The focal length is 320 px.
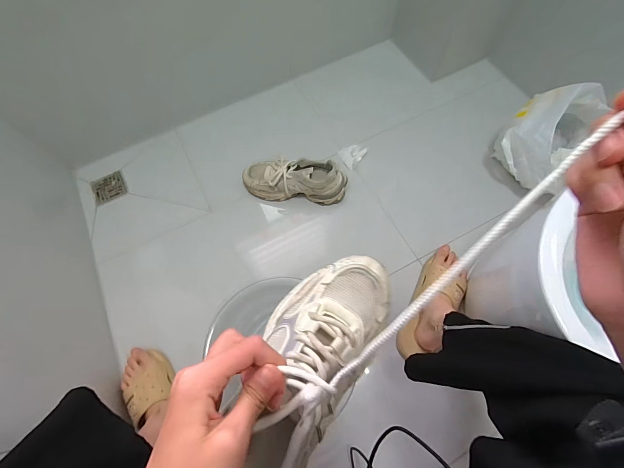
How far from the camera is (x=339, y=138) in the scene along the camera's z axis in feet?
3.555

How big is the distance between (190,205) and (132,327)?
0.359 metres

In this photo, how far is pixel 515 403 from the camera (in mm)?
378

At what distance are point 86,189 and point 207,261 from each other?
489 millimetres

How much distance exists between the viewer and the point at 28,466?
37.4 centimetres

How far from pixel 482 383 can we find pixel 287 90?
3.254ft

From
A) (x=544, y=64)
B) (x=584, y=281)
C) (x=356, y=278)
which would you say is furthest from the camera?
(x=544, y=64)

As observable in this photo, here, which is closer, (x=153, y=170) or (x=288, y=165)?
(x=288, y=165)

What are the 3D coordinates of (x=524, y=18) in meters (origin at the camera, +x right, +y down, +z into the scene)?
(0.667, -0.678, 0.995)

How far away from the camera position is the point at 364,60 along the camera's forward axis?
3.892 ft

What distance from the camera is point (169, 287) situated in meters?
0.847

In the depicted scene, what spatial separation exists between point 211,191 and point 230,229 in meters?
0.144

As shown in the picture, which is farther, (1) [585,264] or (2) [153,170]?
(2) [153,170]

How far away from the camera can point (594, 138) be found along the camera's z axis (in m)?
0.163

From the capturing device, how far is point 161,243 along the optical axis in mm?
867

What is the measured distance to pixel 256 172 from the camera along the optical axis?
0.905 m

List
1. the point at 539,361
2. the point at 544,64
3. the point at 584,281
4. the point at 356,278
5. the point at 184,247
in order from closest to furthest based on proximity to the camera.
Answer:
the point at 584,281
the point at 356,278
the point at 539,361
the point at 184,247
the point at 544,64

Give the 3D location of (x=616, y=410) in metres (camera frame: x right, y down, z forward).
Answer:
(0.165, 0.096, 0.172)

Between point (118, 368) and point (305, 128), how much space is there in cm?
86.8

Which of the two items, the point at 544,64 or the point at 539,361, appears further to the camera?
the point at 544,64

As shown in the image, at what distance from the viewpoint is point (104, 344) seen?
78.7 cm

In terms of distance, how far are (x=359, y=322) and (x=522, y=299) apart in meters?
0.382

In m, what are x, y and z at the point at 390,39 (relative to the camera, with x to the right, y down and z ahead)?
(0.305, -0.757, 1.230)
